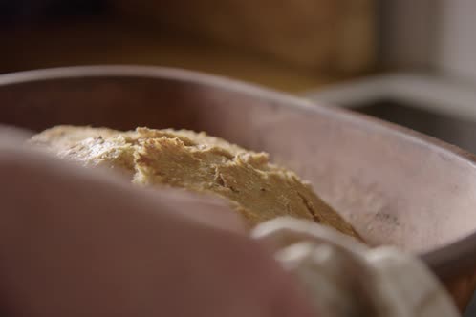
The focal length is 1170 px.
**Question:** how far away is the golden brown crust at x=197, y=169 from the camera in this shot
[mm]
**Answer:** ~622 mm.

